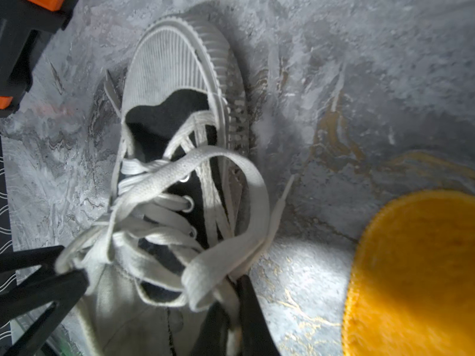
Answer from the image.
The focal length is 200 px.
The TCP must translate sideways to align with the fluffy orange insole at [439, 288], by 88mm to the right.
